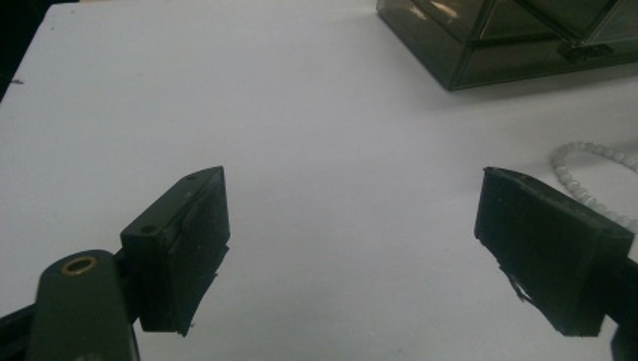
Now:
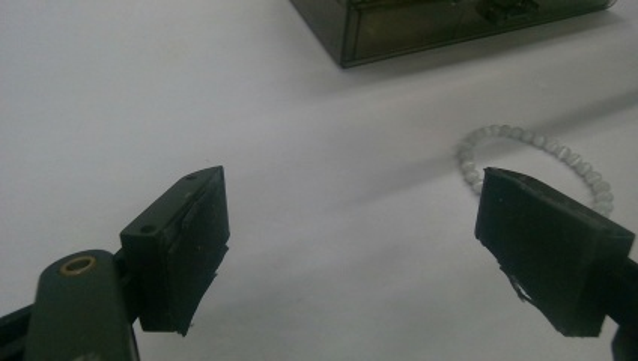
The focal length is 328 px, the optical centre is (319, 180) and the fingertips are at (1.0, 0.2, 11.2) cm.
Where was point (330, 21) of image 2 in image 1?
[441, 55]
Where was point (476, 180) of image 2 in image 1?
[570, 180]
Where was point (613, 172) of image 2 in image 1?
out of view
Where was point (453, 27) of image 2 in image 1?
[539, 64]
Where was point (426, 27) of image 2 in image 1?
[518, 63]
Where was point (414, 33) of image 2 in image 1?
[508, 67]
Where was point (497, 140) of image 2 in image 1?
[582, 154]
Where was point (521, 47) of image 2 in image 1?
[596, 83]
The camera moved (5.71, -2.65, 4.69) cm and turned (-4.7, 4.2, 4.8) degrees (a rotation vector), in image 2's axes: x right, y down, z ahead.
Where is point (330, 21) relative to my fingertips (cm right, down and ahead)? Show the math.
Same point in image 1: (441, 55)
Lens distortion: small
Without the rotation = (441, 55) rotated by (4.7, -4.2, -4.8) degrees = (406, 17)
Parallax in x = 406 - 330 = 76 px
Pixels from centre = 406 - 319 = 87 px
Depth = (focal length · move right - pixels from centre · move ahead) / parallax = (328 · 5.71 - 87 · 4.69) / 76 = (1872.88 - 408.03) / 76 = 1464.85 / 76 = 19.3 cm
Right of the camera = (x - centre x) · depth / focal length = (330 - 319) · 19.3 / 328 = 0.6 cm
Down from the camera = (y - centre y) · depth / focal length = (21 - 180) · 19.3 / 328 = -9.4 cm
From the fingertips = (right, down, depth) - fingertips = (0.6, -9.4, 19.3) - (1.0, 0.2, 11.2) = (-0.4, -9.6, 8.1) cm
Between the fingers? no
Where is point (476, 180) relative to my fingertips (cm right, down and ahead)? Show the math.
Same point in image 1: (570, 180)
Lens distortion: small
Without the rotation = (570, 180) rotated by (4.7, -4.2, -4.8) degrees = (533, 135)
Parallax in x = 533 - 476 = 57 px
Pixels from centre = 533 - 319 = 214 px
Depth = (focal length · move right - pixels from centre · move ahead) / parallax = (328 · 5.71 - 214 · 4.69) / 57 = (1872.88 - 1003.66) / 57 = 869.22 / 57 = 15.2 cm
Right of the camera = (x - centre x) · depth / focal length = (476 - 319) · 15.2 / 328 = 7.3 cm
Down from the camera = (y - centre y) · depth / focal length = (180 - 180) · 15.2 / 328 = 0.0 cm
From the fingertips = (right, down, depth) - fingertips = (7.3, 0.0, 15.2) - (1.0, 0.2, 11.2) = (6.3, -0.2, 4.0) cm
Between the fingers? no
